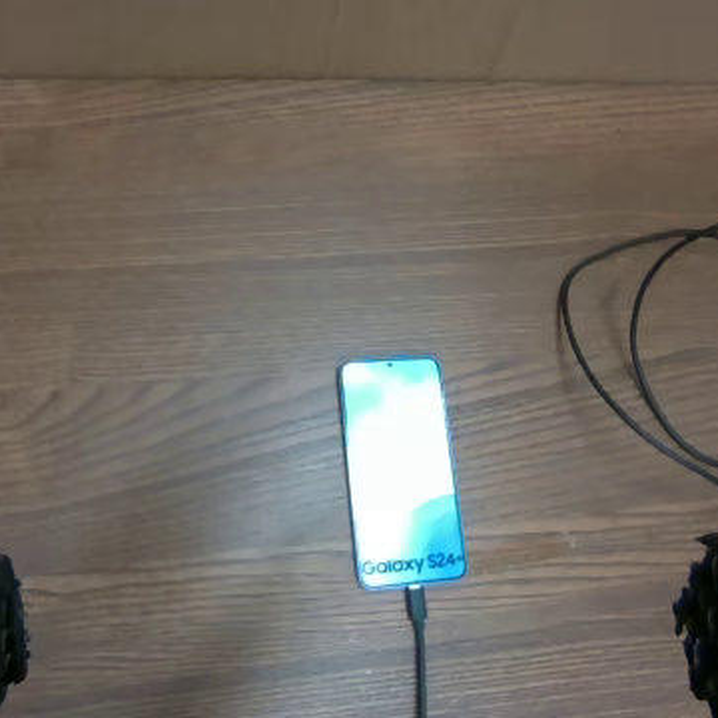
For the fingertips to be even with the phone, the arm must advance 11.8 inches.
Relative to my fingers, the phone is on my right.
